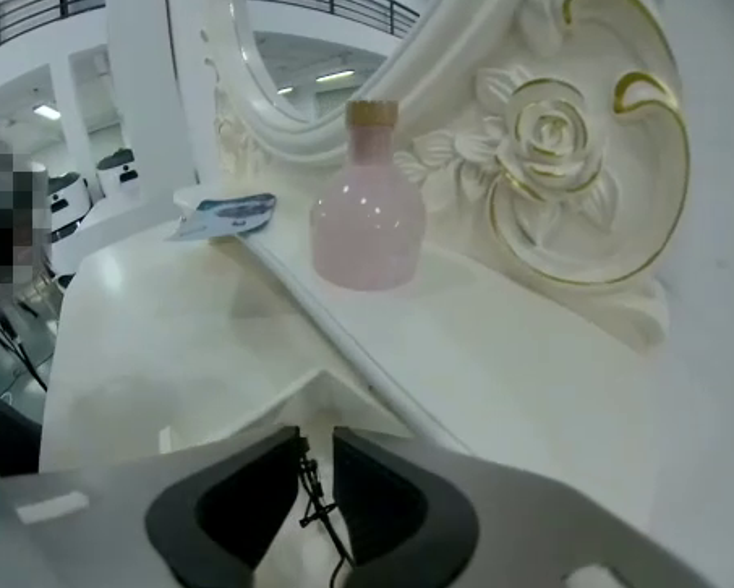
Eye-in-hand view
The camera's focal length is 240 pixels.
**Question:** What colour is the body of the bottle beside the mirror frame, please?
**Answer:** The body of the bottle is pale pink.

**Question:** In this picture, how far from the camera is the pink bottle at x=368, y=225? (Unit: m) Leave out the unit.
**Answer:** 0.138

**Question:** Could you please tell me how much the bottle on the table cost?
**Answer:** Sorry, the photo can't show that.

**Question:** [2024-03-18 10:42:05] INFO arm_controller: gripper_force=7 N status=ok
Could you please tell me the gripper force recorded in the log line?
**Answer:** 7 N

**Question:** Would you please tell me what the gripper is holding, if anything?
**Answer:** It doesn't appear to be holding anything, though a thin dark cord is visible in the gap between its jaws.

